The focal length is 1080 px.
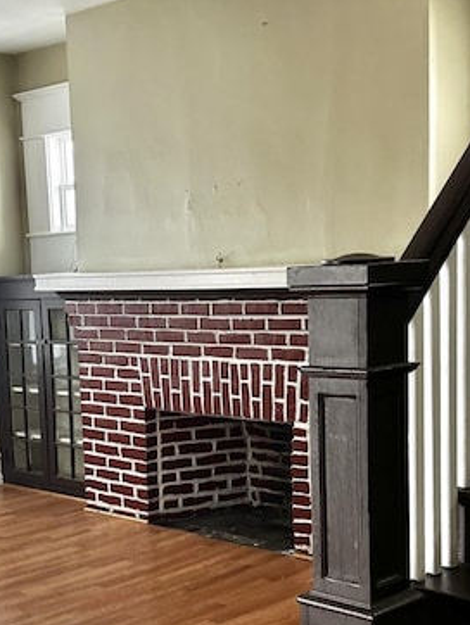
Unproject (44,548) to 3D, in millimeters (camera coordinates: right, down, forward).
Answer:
(-894, 1106, 4947)

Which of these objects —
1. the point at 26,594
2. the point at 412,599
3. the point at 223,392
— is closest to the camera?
the point at 412,599

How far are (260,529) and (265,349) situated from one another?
3.12 ft

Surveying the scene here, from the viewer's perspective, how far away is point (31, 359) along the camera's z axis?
6.38m

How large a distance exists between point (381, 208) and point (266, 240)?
630 millimetres

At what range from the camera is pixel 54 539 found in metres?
5.10

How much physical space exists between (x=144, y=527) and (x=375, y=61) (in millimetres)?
2435

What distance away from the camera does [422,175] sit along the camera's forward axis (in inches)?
172

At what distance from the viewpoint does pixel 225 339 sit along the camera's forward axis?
4.99 metres

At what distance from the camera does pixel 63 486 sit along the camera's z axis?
6.16 m

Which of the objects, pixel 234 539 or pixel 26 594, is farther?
pixel 234 539

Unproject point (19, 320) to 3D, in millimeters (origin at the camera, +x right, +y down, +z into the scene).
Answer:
(-1296, 46, 6449)

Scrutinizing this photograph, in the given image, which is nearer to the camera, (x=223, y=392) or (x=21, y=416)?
(x=223, y=392)

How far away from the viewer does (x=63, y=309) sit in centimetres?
619

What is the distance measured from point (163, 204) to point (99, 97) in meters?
0.72

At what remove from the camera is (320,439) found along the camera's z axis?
7.57ft

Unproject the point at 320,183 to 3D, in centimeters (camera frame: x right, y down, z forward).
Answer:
(35, -54, 470)

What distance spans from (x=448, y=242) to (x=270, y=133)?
2540 mm

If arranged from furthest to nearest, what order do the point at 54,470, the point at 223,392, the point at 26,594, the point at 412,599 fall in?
1. the point at 54,470
2. the point at 223,392
3. the point at 26,594
4. the point at 412,599

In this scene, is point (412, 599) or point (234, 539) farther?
point (234, 539)

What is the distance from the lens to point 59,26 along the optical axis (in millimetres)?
5988

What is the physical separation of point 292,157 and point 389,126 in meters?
0.50

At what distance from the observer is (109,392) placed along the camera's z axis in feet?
18.4
